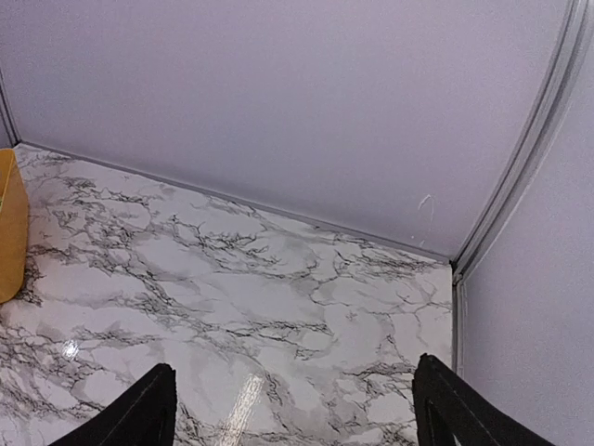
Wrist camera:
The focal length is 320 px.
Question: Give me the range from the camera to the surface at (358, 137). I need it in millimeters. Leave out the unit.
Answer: 435

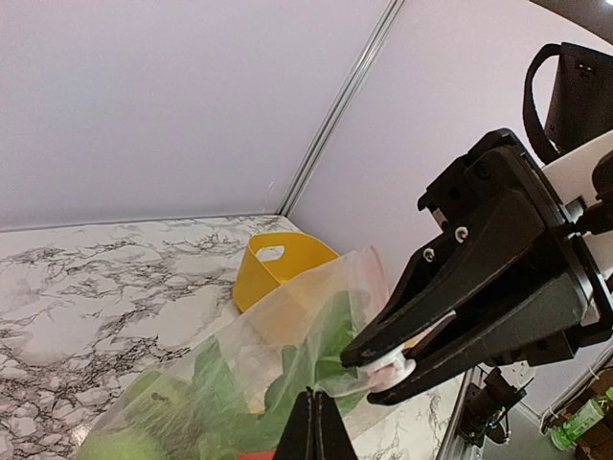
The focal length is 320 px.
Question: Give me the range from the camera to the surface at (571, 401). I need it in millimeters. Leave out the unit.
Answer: 586

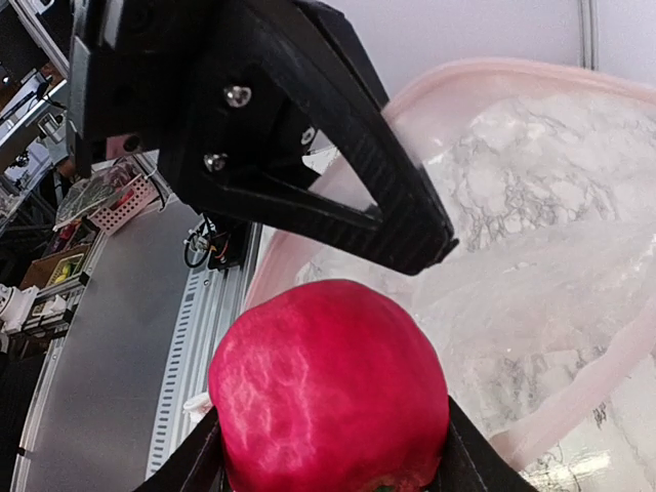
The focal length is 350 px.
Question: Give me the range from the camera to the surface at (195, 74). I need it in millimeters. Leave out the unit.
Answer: 86

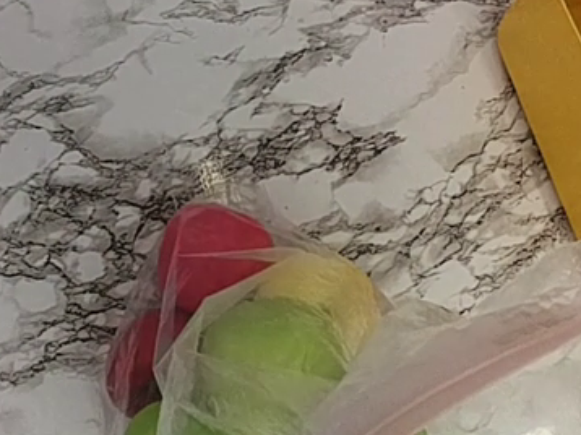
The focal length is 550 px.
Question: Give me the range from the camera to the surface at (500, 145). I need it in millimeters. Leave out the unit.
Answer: 436

